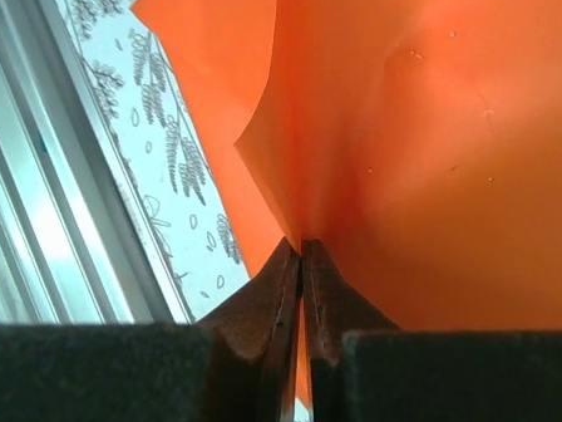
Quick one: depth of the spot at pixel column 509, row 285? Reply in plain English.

I'd estimate 13.8 centimeters.

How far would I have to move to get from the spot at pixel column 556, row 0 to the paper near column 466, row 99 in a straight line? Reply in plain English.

3.3 centimeters

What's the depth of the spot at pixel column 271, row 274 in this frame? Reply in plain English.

The camera is 11.1 centimeters from the spot at pixel column 271, row 274.

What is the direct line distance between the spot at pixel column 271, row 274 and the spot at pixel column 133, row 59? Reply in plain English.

Looks like 12.2 centimeters.

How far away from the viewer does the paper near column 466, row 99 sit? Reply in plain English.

13.4 centimeters, roughly.

